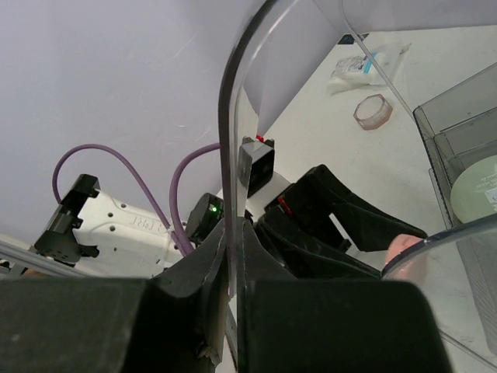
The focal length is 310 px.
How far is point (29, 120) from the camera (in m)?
0.71
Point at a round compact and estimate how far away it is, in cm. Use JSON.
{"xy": [373, 112], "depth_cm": 57.1}
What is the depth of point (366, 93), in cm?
65.5
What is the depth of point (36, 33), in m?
0.65
